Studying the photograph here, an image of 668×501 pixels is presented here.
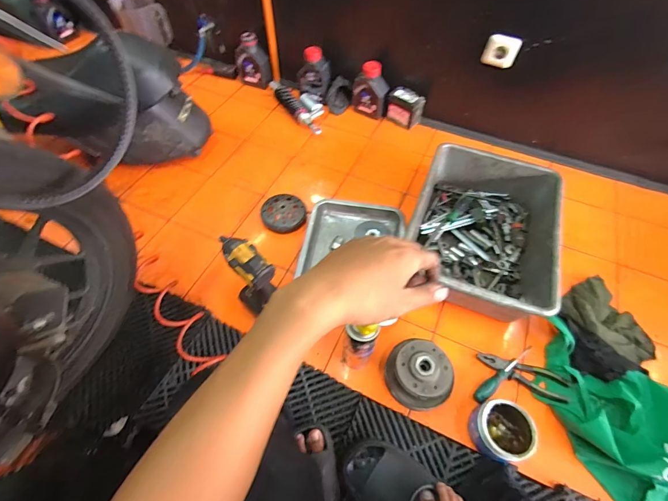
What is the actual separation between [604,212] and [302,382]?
1.03m

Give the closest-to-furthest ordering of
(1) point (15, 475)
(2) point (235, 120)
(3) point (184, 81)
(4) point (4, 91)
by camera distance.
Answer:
1. (4) point (4, 91)
2. (1) point (15, 475)
3. (2) point (235, 120)
4. (3) point (184, 81)

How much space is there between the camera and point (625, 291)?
88.7cm

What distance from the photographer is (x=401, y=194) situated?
107.2 centimetres

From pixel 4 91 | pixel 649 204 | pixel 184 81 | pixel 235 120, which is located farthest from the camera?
pixel 184 81

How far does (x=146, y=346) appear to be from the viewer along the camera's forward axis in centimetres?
80.7

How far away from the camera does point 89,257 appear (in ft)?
2.18

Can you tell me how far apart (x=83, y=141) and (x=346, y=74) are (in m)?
0.96

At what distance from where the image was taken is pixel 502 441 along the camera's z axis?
0.68m

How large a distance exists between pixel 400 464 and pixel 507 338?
1.273 ft

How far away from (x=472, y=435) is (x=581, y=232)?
72.1 cm

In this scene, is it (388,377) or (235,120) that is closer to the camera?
(388,377)

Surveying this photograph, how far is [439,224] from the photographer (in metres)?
0.93

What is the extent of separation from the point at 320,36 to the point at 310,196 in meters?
0.67

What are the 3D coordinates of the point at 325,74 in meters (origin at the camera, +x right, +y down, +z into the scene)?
(-0.032, -0.651, 1.217)

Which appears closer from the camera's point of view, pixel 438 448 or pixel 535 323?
pixel 438 448

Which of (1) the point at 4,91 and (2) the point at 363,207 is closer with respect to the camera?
(1) the point at 4,91

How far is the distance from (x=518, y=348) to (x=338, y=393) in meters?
0.43

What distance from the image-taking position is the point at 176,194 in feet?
3.58

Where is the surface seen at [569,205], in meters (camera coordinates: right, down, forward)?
(0.748, -0.144, 1.054)

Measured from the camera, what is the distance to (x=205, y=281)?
0.87m

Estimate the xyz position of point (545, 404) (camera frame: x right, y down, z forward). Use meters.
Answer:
(0.445, 0.324, 0.709)

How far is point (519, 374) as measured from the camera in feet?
2.43
